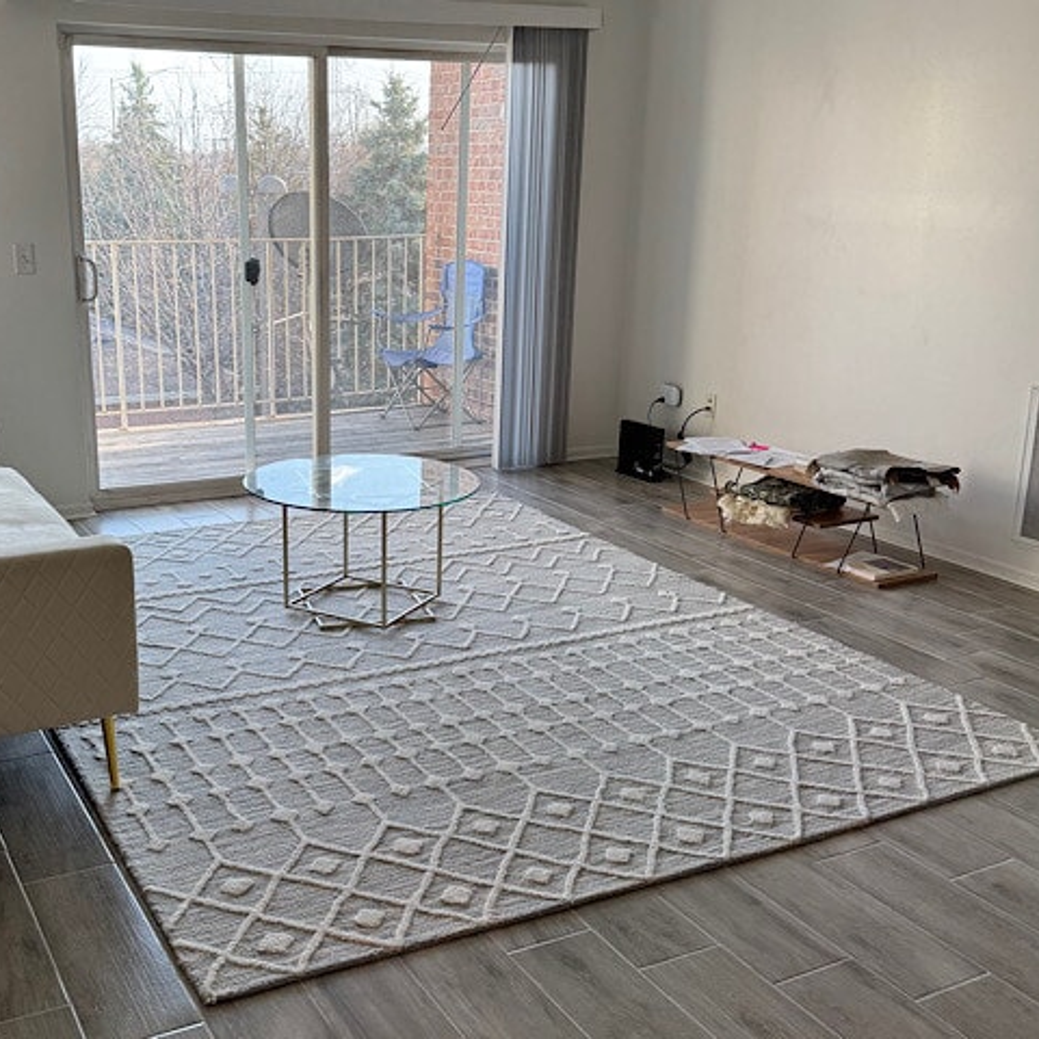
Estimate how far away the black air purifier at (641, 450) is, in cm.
598.0
